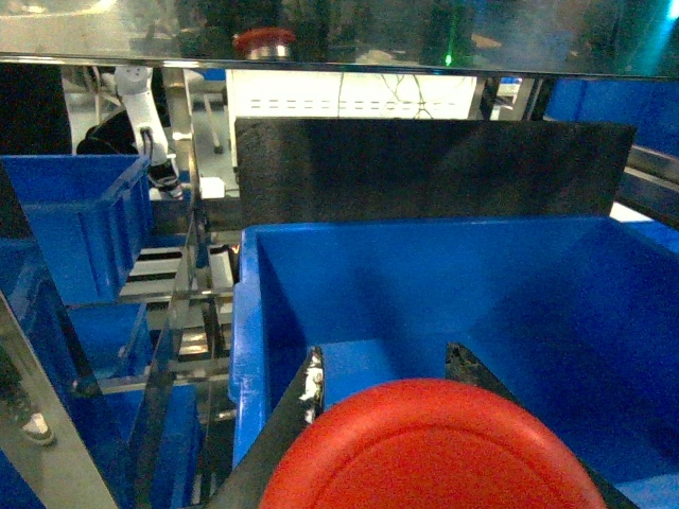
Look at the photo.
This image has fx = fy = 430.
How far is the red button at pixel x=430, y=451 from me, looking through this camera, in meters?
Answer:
0.060 m
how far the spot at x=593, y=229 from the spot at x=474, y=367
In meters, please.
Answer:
0.555 m
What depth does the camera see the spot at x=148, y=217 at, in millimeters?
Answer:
870 mm
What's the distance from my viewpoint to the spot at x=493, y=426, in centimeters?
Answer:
6.7 cm
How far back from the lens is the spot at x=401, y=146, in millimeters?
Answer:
470 mm
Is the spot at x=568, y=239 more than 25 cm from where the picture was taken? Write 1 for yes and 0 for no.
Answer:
1
